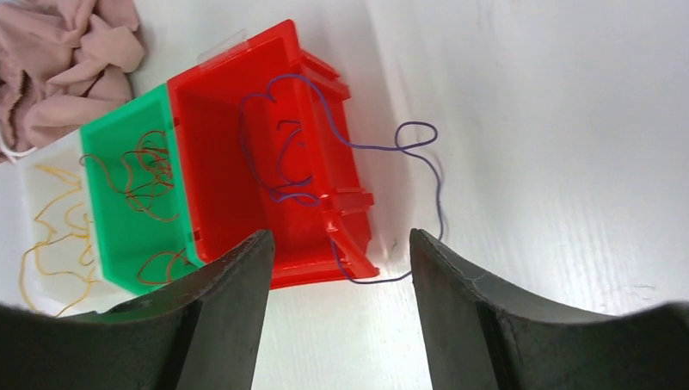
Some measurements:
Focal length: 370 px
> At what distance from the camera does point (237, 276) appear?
Its depth is about 3.9 in.
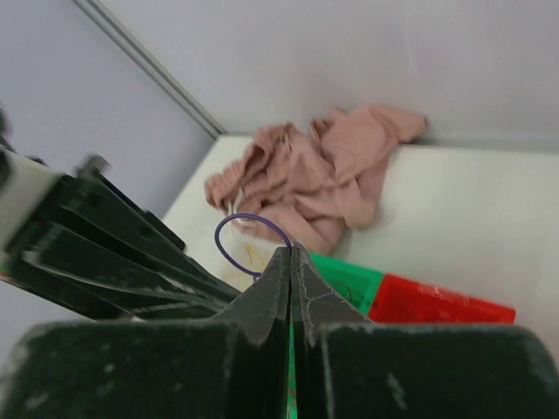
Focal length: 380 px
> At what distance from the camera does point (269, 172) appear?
Its depth is about 24.5 in.
